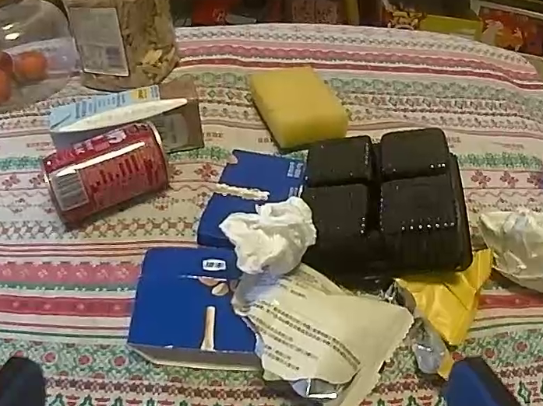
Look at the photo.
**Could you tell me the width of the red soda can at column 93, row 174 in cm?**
5.0 cm

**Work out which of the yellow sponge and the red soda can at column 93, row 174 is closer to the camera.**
The red soda can

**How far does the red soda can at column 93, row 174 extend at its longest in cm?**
8.1 cm

